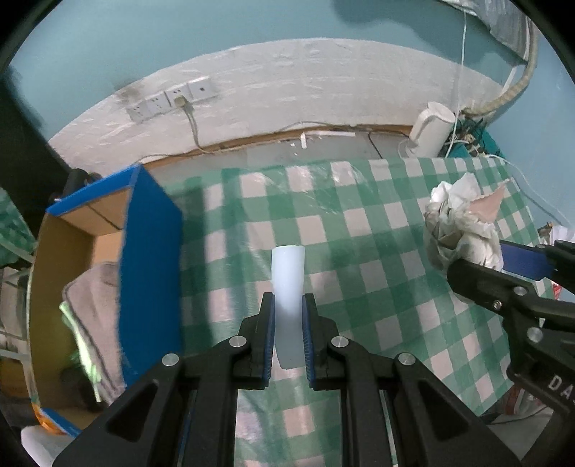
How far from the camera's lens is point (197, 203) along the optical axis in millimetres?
281

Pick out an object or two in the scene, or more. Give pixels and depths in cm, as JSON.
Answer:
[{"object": "green checked table", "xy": [359, 230], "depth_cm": 26.3}, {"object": "pale white foam strip", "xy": [288, 287], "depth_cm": 12.4}, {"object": "blue cardboard box", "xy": [143, 272], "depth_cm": 17.0}]

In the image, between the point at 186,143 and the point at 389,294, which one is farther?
the point at 186,143

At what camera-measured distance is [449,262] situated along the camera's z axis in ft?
0.303

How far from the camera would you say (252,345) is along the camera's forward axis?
0.078 meters

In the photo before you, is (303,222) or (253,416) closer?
(253,416)

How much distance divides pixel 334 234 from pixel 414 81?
80.7cm

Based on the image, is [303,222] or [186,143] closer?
[303,222]

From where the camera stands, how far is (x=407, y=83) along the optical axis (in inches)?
22.92

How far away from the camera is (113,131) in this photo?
59.2cm

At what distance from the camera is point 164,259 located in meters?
0.217

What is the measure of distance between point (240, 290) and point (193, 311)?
2.72 inches

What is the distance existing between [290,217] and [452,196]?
0.194m

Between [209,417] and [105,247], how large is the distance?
14.27 inches

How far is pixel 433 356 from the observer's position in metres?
0.197

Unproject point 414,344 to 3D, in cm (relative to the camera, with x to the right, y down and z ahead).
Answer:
(15.1, 12.1, 20.8)

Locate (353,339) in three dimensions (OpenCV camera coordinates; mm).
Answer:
(73, 106, 215)

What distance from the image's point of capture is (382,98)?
0.662 meters
